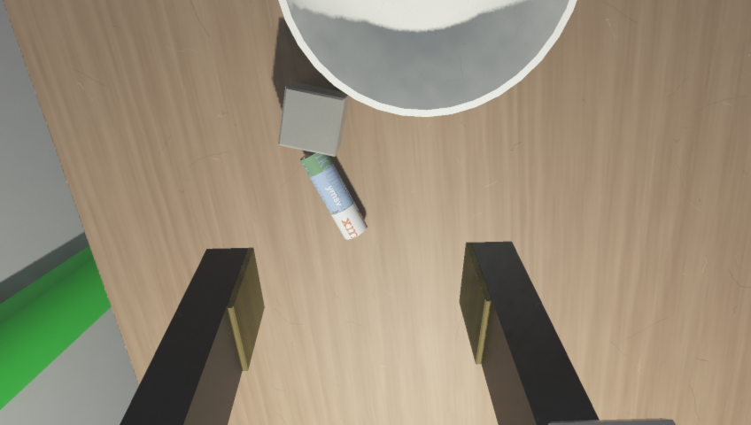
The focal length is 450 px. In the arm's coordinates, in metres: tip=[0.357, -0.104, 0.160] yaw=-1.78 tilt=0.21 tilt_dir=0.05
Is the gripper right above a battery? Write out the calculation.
Battery: at (334, 194)
Spot straight below the gripper: (373, 174)
Error right in the image ≈ -0.021 m
Error up in the image ≈ -0.007 m
Image right, in the arm's axes = (cos(yaw), sin(yaw)) = (cos(-1.78), sin(-1.78)) = (-0.208, -0.978)
Image up, in the arm's axes = (-sin(yaw), cos(yaw)) = (0.978, -0.208)
Move = error right · image right + error up · image up = -0.021 · (-0.208, -0.978) + (-0.007) · (0.978, -0.208) = (-0.002, 0.022) m
Goal = tip + move = (0.357, -0.104) + (-0.002, 0.022) = (0.355, -0.082) m
Length of the move = √((-0.002)² + 0.022²) = 0.022 m
Lined up (within 0.02 m)? 0.022 ≥ 0.02, so no
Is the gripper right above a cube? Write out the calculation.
Cube: at (313, 119)
Spot straight below the gripper: (373, 174)
Error right in the image ≈ -0.027 m
Error up in the image ≈ 0.034 m
Image right, in the arm's axes = (cos(yaw), sin(yaw)) = (cos(-1.78), sin(-1.78)) = (-0.208, -0.978)
Image up, in the arm's axes = (-sin(yaw), cos(yaw)) = (0.978, -0.208)
Move = error right · image right + error up · image up = -0.027 · (-0.208, -0.978) + 0.034 · (0.978, -0.208) = (0.039, 0.019) m
Goal = tip + move = (0.357, -0.104) + (0.039, 0.019) = (0.396, -0.085) m
Length of the move = √(0.039² + 0.019²) = 0.043 m
Lined up (within 0.02 m)? 0.043 ≥ 0.02, so no
